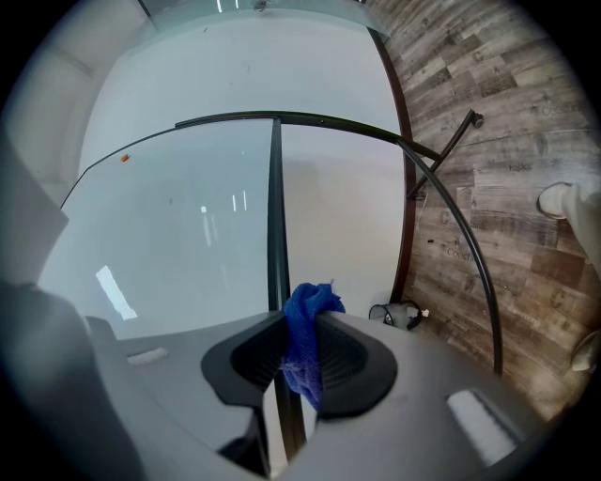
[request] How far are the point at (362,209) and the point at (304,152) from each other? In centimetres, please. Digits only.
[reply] 38.8
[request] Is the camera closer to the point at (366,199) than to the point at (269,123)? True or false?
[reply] false
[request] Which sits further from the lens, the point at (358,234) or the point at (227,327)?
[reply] point at (358,234)
